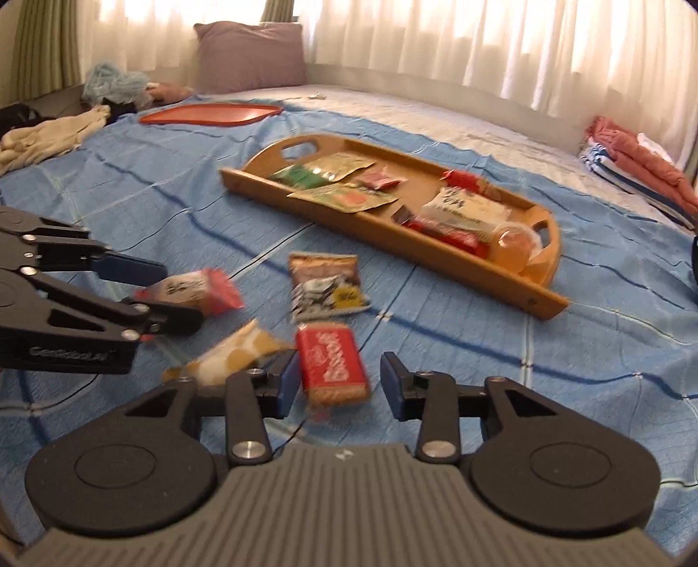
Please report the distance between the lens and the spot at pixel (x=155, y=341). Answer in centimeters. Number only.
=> 17.1
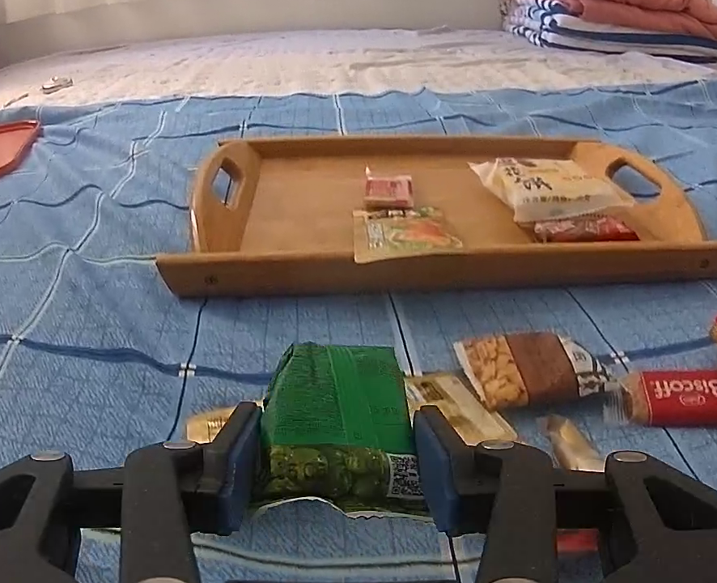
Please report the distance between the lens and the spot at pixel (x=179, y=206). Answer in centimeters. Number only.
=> 45.9
